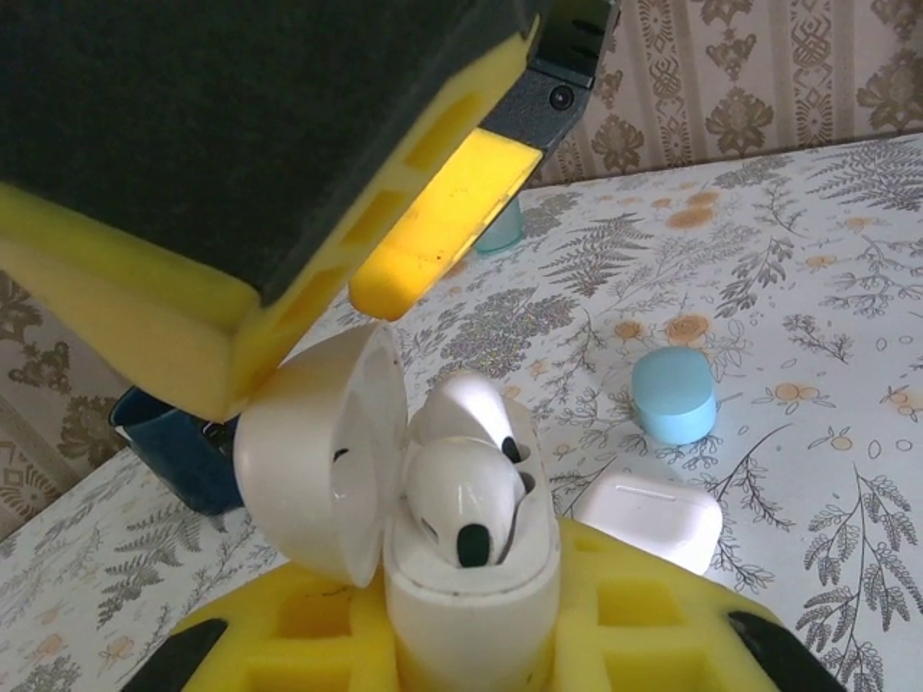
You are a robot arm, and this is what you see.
> Suppose the lid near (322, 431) gets carried past the earbud near (466, 490) to its far side. Would it go left or right across the image?
right
> Before grasping, the arm should get the lid into the image centre. Should the camera yaw right or left?
left
